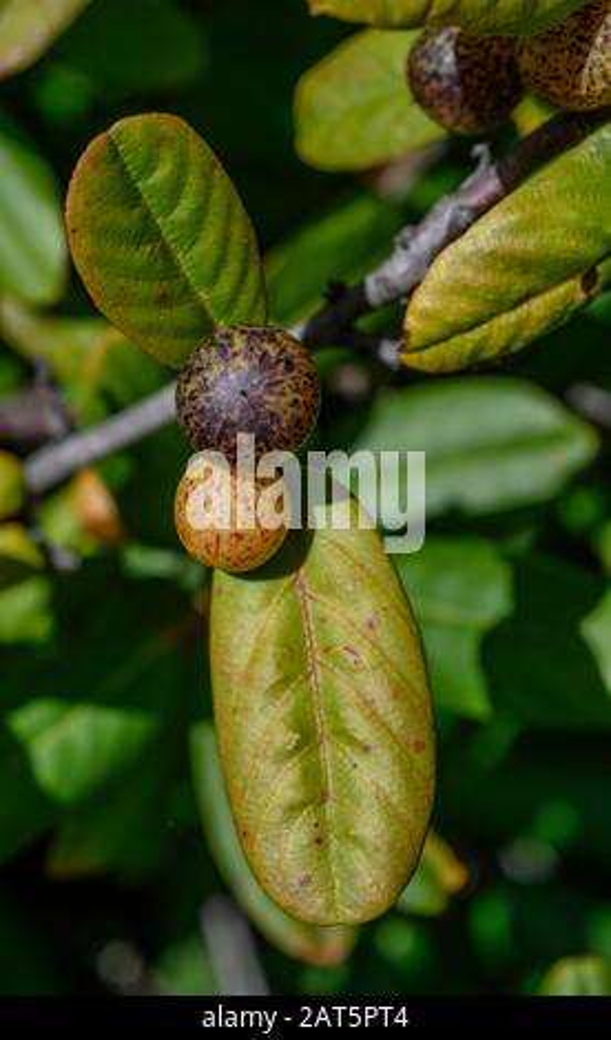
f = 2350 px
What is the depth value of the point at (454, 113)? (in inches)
7.9
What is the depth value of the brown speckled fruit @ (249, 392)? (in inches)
6.9
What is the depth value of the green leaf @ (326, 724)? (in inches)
7.5
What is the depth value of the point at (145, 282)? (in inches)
7.3
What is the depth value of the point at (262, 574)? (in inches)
7.6
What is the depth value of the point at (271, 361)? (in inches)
7.0
